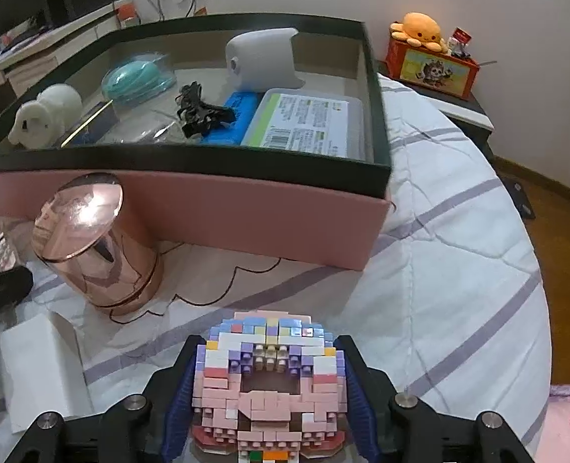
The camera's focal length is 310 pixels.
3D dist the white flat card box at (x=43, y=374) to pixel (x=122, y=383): 4 centimeters.
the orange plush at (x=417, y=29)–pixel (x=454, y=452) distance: 117 centimeters.
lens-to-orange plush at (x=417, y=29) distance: 83 centimeters.
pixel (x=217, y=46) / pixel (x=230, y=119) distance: 17 centimeters.
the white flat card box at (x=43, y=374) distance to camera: 9 centimeters.
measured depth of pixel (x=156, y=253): 14 centimeters.
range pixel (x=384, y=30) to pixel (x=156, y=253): 131 centimeters.
